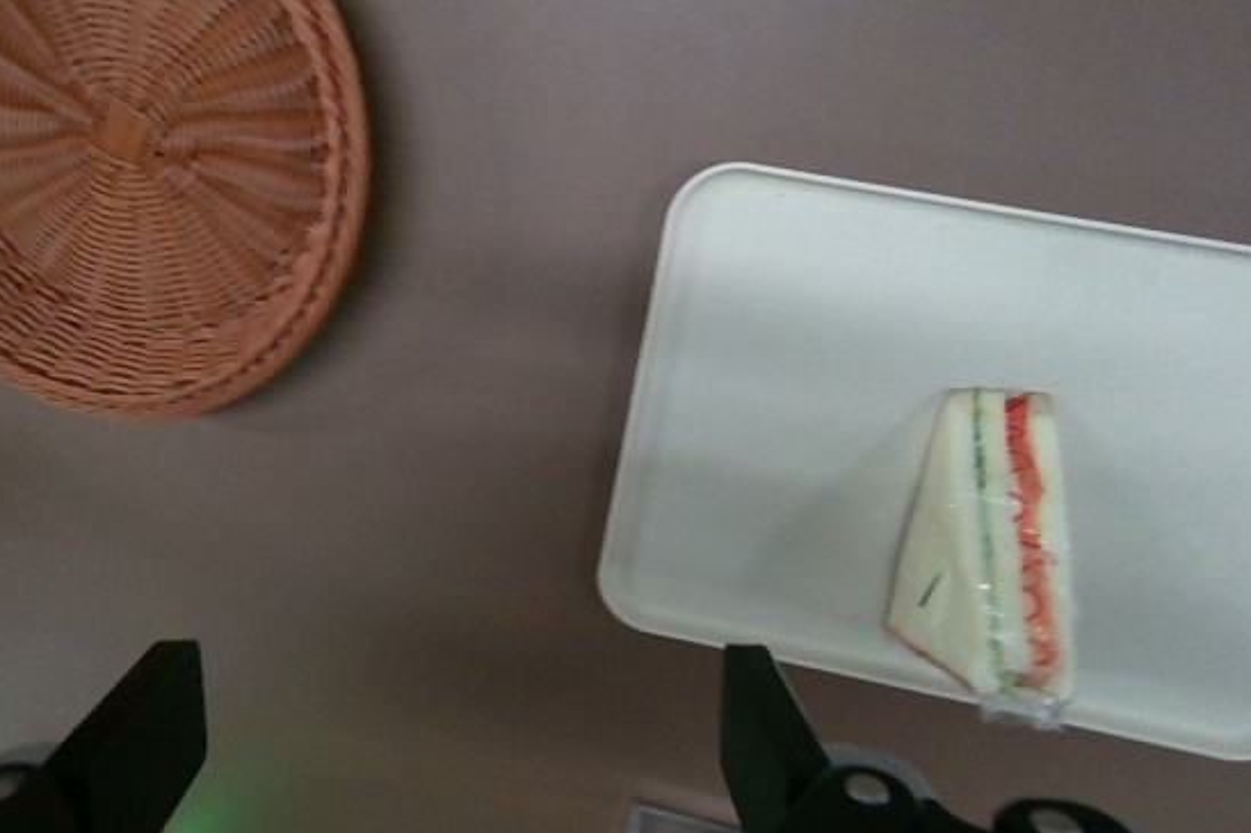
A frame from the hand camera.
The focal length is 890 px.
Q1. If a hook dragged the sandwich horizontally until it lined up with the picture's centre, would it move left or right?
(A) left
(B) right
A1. (A) left

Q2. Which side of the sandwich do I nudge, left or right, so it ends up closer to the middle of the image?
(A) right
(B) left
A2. (A) right

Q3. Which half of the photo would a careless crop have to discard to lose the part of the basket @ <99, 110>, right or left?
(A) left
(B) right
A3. (A) left

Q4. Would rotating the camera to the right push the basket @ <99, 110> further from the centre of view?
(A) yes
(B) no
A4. (A) yes

